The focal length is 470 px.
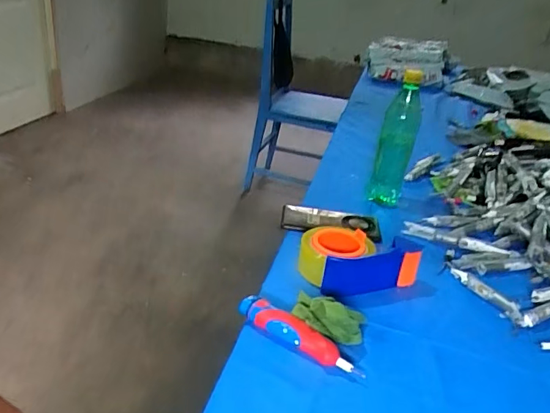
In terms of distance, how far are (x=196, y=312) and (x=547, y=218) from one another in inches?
44.39

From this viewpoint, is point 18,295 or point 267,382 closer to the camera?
point 267,382

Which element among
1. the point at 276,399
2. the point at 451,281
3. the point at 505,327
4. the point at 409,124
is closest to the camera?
the point at 276,399

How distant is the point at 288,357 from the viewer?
0.532 meters

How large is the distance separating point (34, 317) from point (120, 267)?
0.421 meters

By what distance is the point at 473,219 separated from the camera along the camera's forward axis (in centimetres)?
84.8

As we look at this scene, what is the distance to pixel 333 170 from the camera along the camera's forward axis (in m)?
1.112

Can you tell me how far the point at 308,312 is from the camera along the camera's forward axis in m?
0.561

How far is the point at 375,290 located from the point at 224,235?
46.50 inches

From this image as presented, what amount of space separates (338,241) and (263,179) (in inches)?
63.28

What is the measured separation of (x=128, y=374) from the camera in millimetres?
1245

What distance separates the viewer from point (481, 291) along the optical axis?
67.9 centimetres

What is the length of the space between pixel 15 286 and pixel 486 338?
1.421 meters

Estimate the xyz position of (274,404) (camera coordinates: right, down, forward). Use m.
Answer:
(-0.001, 0.203, 0.477)

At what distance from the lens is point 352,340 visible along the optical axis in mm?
561

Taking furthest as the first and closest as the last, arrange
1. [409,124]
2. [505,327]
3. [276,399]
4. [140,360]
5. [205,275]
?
[205,275], [140,360], [409,124], [505,327], [276,399]

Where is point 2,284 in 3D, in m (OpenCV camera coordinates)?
(-0.894, 0.256, 1.481)

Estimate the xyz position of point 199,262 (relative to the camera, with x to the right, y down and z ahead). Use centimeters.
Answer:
(-28.4, 20.8, 174.5)

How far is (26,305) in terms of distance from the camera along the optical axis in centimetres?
139.3

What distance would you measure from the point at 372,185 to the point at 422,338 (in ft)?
1.241

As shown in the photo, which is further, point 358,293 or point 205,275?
point 205,275

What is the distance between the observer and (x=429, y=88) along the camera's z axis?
1.703m

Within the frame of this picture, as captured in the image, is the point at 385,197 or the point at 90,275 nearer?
the point at 385,197
